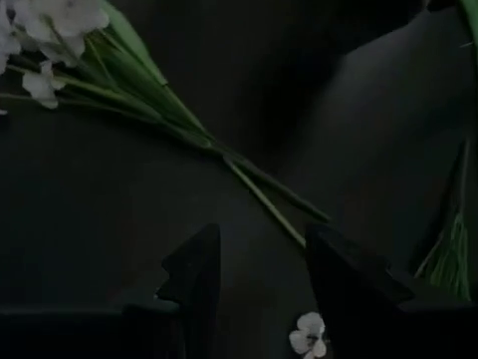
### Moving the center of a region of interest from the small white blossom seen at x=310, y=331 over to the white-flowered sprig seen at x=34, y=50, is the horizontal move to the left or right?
left

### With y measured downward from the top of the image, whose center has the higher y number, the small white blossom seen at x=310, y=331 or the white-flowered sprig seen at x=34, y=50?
the small white blossom

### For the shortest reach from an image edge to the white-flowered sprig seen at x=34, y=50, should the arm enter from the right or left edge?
left

